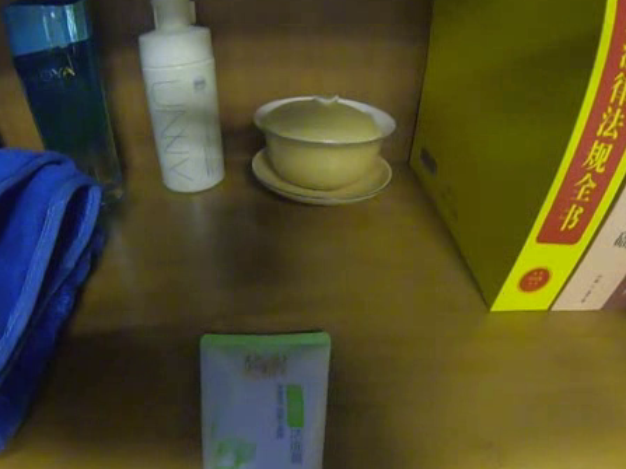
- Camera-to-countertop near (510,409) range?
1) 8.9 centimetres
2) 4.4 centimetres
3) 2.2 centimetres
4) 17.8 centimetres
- 4)
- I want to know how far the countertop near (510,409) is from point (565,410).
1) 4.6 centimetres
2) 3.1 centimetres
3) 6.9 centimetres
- 2)
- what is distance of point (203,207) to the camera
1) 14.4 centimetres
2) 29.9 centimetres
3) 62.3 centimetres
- 2)
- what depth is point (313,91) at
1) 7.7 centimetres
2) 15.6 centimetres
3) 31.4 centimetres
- 3)
